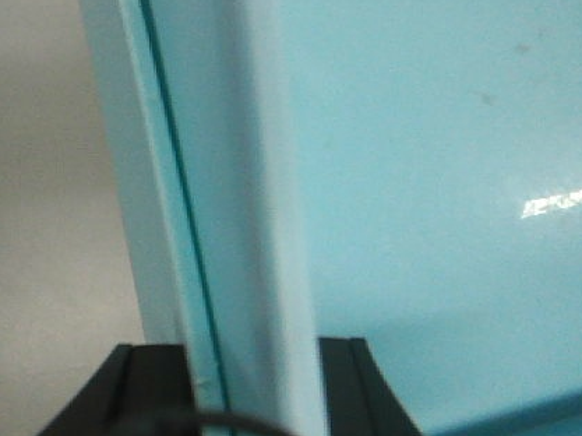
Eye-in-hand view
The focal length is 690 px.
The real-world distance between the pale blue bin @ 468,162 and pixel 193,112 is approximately 9.7 cm.
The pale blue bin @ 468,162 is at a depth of 16.9 cm.
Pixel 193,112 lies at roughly 8.8 cm from the camera.
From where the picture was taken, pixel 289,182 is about 7.1 cm away.
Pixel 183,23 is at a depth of 8.4 cm.
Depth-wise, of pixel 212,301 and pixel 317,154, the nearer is pixel 212,301.
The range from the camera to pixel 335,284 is 16.0 cm.
